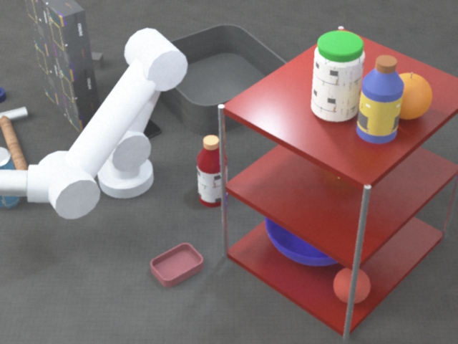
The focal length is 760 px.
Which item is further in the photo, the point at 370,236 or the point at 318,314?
the point at 318,314

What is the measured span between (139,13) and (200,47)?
315 millimetres

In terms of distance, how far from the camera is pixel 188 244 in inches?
58.33

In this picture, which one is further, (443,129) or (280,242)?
(443,129)

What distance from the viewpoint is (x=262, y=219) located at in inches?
61.31

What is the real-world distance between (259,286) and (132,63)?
1.626 ft

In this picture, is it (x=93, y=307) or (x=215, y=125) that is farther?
(x=215, y=125)

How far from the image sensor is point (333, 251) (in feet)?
4.052

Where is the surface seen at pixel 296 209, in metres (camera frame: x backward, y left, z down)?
(-1.310, -0.117, 0.065)

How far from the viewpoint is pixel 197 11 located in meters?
2.190

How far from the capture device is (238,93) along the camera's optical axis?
6.175ft

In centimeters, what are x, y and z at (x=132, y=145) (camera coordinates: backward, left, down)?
(-153.5, 19.5, -5.4)

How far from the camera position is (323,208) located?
1311 millimetres

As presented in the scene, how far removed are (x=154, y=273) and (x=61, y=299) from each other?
178 millimetres

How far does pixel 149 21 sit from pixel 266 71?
429 mm

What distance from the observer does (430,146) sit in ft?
5.651

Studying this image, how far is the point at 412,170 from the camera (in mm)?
1379
